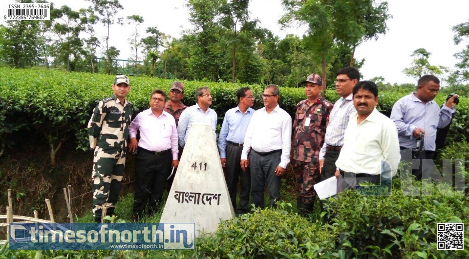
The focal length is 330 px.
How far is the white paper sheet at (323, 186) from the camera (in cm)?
331.4
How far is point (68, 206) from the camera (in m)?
2.952
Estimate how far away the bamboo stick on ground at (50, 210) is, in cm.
284.7
